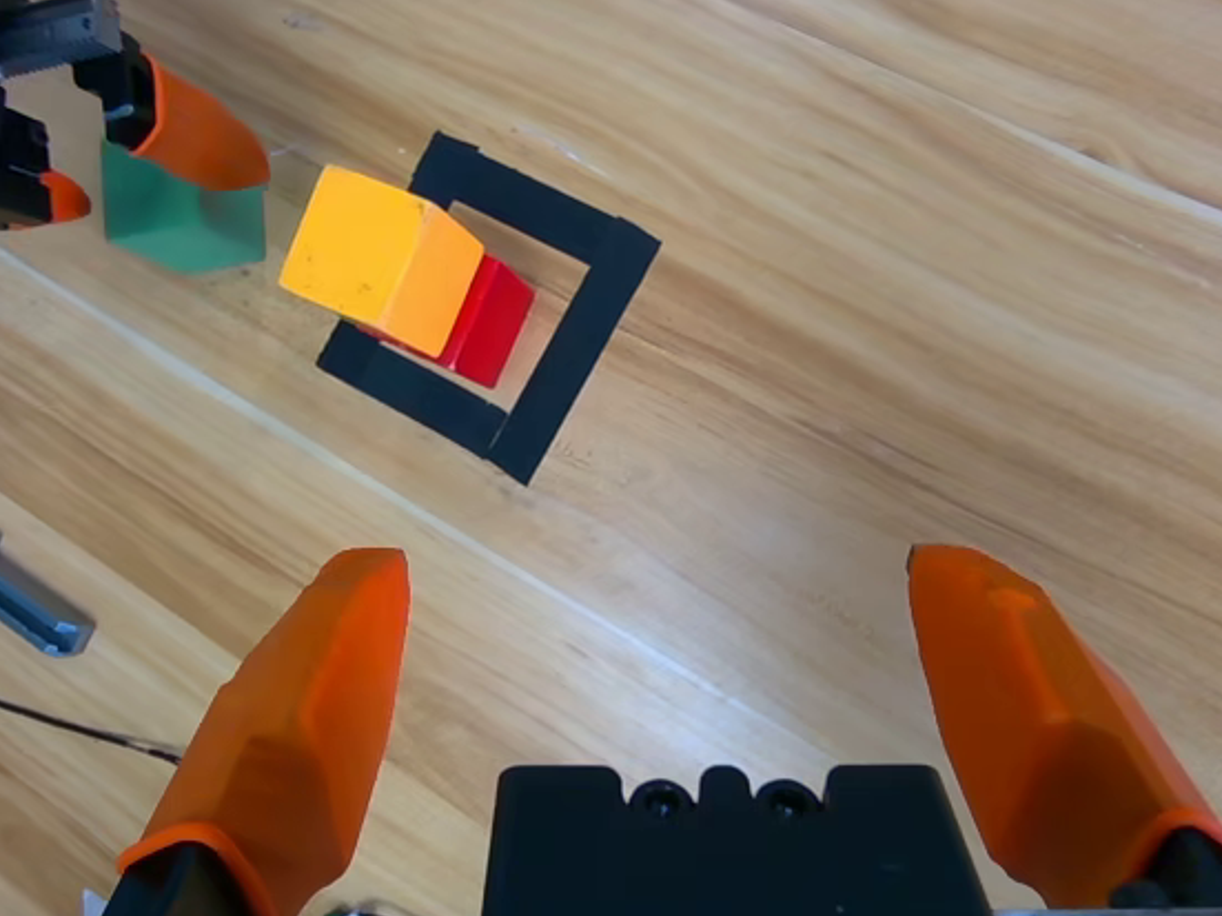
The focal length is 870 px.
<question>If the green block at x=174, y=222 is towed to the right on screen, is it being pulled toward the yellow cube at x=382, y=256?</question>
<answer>yes</answer>
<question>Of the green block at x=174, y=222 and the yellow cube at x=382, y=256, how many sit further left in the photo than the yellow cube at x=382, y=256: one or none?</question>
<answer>one</answer>
